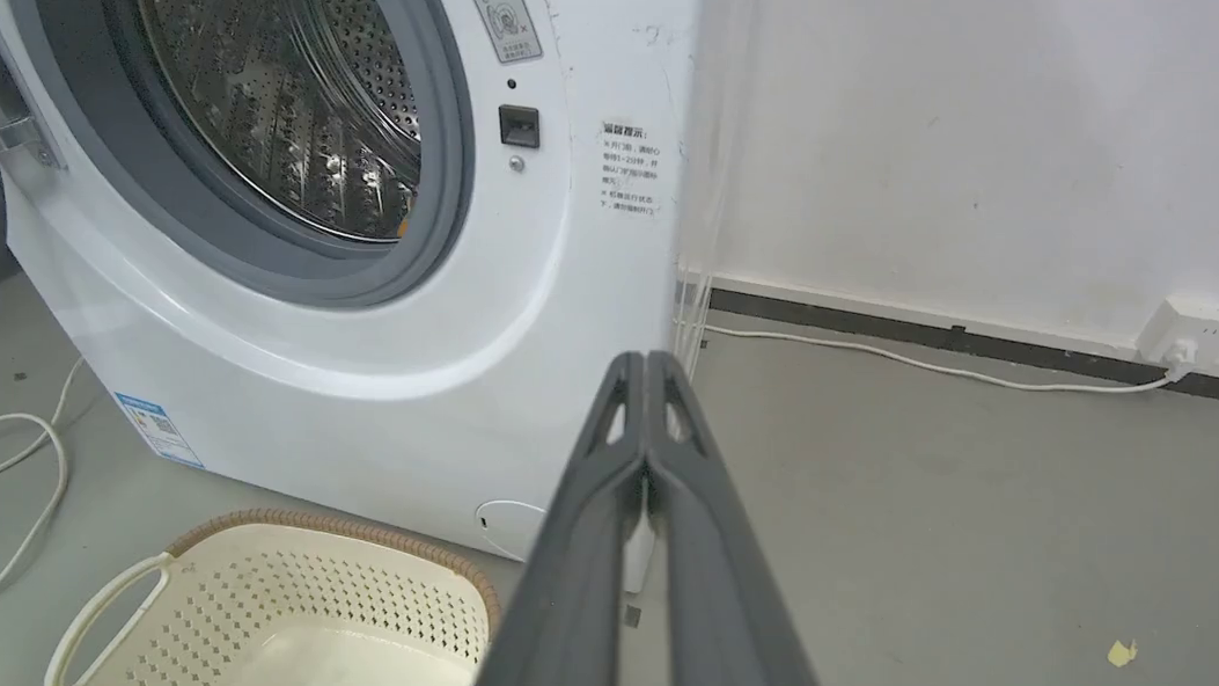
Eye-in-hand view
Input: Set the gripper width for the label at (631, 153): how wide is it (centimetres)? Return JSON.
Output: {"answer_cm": 3.2}
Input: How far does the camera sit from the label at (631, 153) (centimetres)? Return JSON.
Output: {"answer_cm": 29.3}
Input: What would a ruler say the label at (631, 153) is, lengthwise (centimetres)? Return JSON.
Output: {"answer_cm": 4.5}
